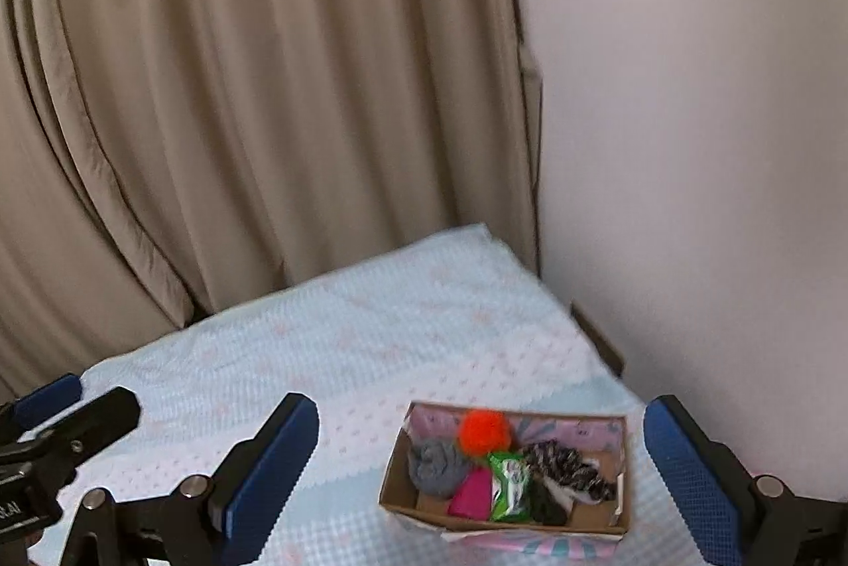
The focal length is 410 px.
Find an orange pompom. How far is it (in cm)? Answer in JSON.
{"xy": [485, 431], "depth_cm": 51.3}
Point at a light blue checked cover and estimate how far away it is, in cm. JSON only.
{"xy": [358, 336], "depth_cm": 83.6}
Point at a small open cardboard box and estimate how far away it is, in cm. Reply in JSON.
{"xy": [623, 485], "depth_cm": 44.6}
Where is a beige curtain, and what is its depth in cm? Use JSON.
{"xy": [211, 64], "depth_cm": 68.9}
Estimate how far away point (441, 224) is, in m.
1.132
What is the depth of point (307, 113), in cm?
82.9
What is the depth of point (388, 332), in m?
0.836
